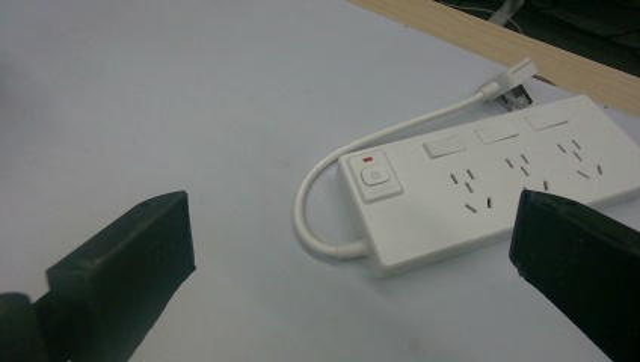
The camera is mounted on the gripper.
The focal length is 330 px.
> Is the point at (41, 309) more remote from the camera than the point at (77, 133)? Return a boolean.
false
> If I'm looking through this camera, how far away is the point at (467, 36), in inches?
about 14.5 inches
> How far off is the point at (462, 343) from whoever took this picture, in inches?
about 7.6 inches
> Depth reading at the plug at (512, 80), in inches?
about 10.2 inches
> Camera distance of the point at (557, 341), in inches?
about 7.6 inches
